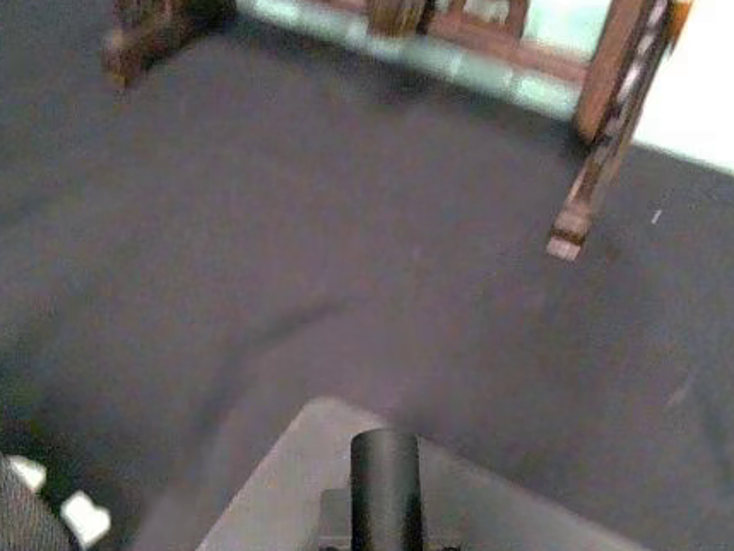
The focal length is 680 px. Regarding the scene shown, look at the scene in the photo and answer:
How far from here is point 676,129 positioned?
331mm

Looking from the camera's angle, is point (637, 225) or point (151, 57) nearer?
point (637, 225)

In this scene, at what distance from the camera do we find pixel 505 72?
36.3 centimetres

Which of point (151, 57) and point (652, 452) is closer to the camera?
point (652, 452)

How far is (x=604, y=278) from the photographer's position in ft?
0.918

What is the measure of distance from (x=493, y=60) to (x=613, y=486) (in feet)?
0.602

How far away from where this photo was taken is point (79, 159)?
323mm

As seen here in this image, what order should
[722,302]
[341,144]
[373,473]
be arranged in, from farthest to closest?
[341,144] → [722,302] → [373,473]

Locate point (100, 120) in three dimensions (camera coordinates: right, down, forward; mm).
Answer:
(-137, -79, 345)

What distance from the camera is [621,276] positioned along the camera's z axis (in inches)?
11.05

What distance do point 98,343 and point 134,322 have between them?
0.015 meters

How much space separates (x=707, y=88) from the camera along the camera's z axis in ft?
1.024

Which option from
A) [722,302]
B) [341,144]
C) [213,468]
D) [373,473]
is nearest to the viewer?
[373,473]

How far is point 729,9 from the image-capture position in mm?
287

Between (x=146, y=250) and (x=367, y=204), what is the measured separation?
3.88 inches

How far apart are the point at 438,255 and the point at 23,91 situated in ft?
0.806

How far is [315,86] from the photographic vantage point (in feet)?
1.210

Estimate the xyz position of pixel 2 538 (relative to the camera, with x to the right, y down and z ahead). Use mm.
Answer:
(-81, 58, 145)

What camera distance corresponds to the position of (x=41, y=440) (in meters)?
0.222

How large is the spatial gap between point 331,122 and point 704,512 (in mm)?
240

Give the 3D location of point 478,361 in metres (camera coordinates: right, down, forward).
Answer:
(0.041, 0.032, 0.250)

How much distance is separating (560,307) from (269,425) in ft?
0.404

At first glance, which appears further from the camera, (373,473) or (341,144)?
(341,144)
